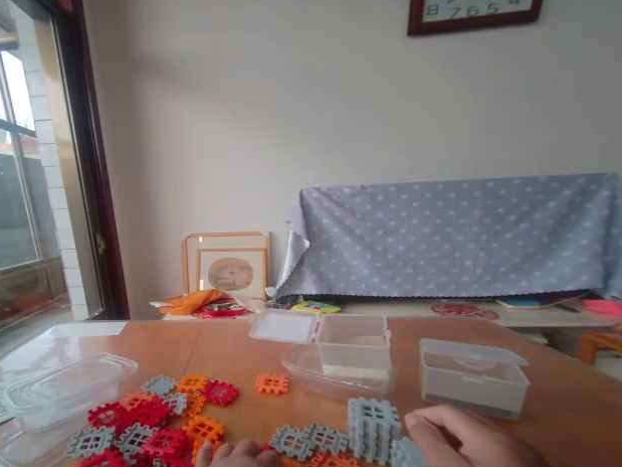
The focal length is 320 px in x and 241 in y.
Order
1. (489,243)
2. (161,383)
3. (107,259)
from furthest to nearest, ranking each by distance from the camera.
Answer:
(489,243), (107,259), (161,383)

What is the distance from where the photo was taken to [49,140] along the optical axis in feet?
4.191

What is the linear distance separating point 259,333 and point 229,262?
128.1cm

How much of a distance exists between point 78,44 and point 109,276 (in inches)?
52.41

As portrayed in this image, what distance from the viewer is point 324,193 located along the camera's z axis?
1.553 meters

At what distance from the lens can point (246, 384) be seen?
1.799 ft

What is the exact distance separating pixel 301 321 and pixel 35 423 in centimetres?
46.8

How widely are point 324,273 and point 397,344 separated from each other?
885 millimetres

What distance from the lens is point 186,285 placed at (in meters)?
1.745

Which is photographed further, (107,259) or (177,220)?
(177,220)

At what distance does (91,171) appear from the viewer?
4.334 feet

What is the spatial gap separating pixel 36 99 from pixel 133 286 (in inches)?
52.96

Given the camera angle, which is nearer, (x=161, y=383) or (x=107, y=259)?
(x=161, y=383)

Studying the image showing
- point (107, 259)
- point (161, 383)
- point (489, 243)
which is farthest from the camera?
point (489, 243)

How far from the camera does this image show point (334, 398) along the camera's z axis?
0.532m

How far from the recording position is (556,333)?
6.780 ft

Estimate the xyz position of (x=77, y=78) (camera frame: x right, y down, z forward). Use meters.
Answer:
(-0.973, -0.885, 1.233)

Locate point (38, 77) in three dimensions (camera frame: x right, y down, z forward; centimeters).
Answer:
(-118.2, -93.2, 123.2)

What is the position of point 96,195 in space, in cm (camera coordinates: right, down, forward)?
(-99.6, -25.1, 134.0)

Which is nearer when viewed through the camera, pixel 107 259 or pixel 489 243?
pixel 107 259

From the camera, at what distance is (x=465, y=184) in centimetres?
167.8

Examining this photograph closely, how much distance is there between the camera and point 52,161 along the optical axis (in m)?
1.307

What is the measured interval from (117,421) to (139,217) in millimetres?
1616
